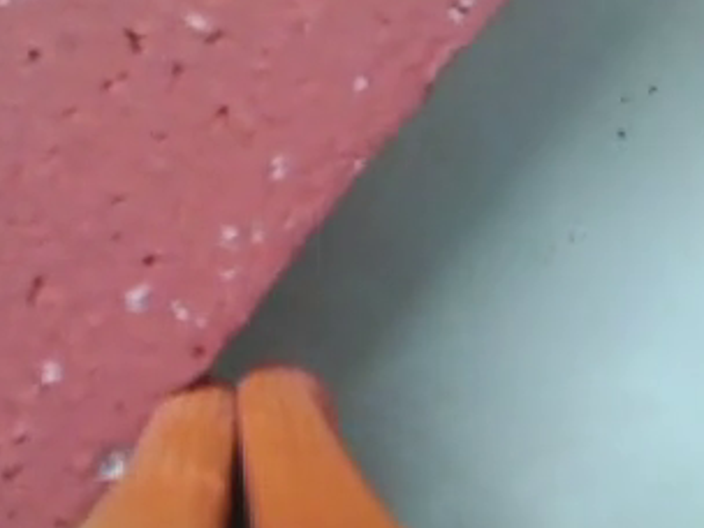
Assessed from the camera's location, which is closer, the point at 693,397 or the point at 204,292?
the point at 204,292

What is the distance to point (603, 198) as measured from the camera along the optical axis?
166 mm

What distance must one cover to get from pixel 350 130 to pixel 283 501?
3.8cm

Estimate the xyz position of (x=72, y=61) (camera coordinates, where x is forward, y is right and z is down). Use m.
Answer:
(0.108, -0.027, -0.020)

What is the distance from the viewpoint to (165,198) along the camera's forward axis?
0.365ft

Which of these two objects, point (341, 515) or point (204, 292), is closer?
point (341, 515)

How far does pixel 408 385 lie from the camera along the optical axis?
6.50 inches

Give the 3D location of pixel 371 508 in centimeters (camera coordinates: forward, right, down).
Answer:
(9.2, 0.1, 1.9)

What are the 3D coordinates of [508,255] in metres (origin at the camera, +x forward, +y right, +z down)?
(0.165, 0.022, -0.001)

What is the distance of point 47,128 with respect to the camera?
0.109 metres

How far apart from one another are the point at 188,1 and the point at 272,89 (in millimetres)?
12

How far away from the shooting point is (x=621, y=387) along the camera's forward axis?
167mm

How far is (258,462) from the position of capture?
9.7cm

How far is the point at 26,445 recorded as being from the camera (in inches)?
4.52

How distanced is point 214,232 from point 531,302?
67 millimetres

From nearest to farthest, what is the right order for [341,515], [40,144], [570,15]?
[341,515]
[40,144]
[570,15]

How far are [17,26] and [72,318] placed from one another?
0.029 meters

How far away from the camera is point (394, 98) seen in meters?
0.111

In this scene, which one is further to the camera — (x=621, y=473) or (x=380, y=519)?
(x=621, y=473)

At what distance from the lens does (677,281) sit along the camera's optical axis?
0.167m

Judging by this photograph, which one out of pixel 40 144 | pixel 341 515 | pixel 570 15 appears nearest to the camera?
pixel 341 515
